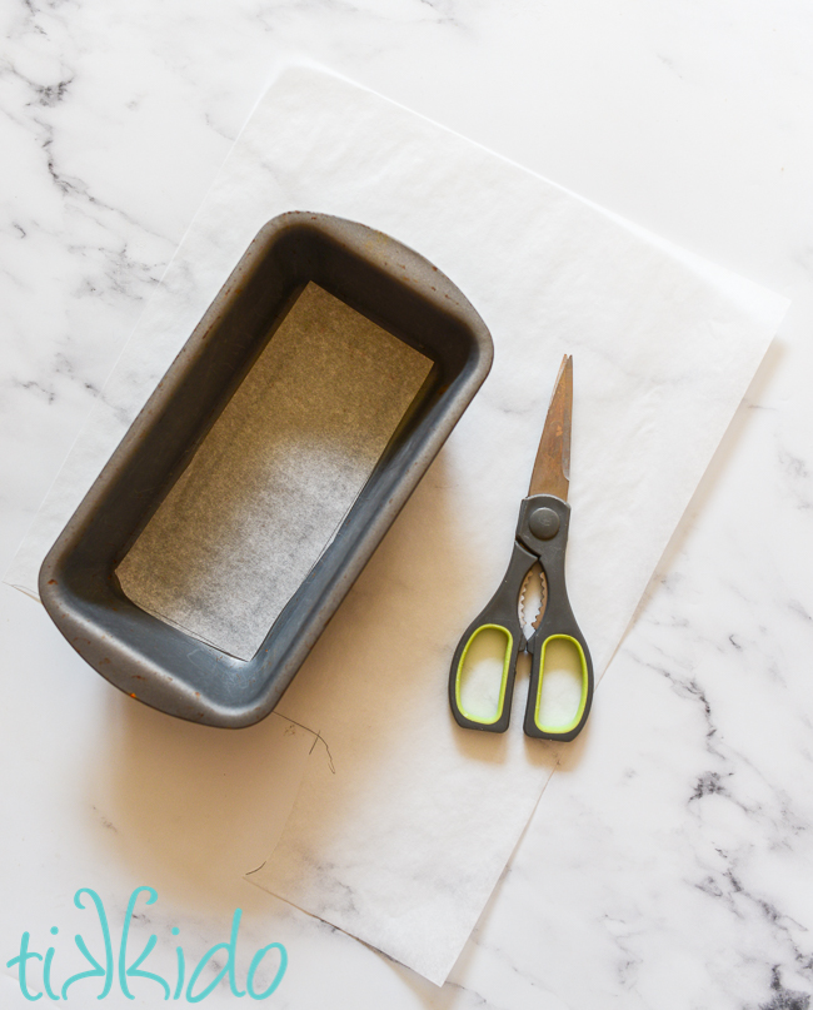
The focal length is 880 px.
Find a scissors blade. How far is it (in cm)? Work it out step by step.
Pixel: (555, 439)
Endpoints: (548, 493), (568, 354)
Span in pixels = sqrt((568 - 548)**2 + (493 - 354)**2) = 140 px
Real span ~ 7.4 cm
Depth = focal length * real span / span in pixels = 880 * 7.4 / 140 = 46.5 cm
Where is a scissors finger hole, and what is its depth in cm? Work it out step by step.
Pixel: (484, 673)
Endpoints: (477, 721), (492, 625)
Span in pixels = sqrt((492 - 477)**2 + (721 - 625)**2) = 97 px
Real span ~ 5.2 cm
Depth = focal length * real span / span in pixels = 880 * 5.2 / 97 = 47.2 cm
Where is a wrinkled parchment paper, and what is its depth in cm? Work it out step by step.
Pixel: (458, 525)
Endpoints: (408, 963), (483, 149)
Span in pixels = sqrt((483 - 408)**2 + (963 - 149)**2) = 817 px
Real span ~ 44.4 cm
Depth = focal length * real span / span in pixels = 880 * 44.4 / 817 = 47.8 cm
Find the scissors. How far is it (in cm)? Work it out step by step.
Pixel: (554, 595)
Endpoints: (502, 730), (565, 354)
Span in pixels = sqrt((565 - 502)**2 + (730 - 354)**2) = 381 px
Real span ~ 20.1 cm
Depth = focal length * real span / span in pixels = 880 * 20.1 / 381 = 46.4 cm
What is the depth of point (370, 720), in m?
0.475
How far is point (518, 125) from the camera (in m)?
0.490
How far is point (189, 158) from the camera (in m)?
0.488
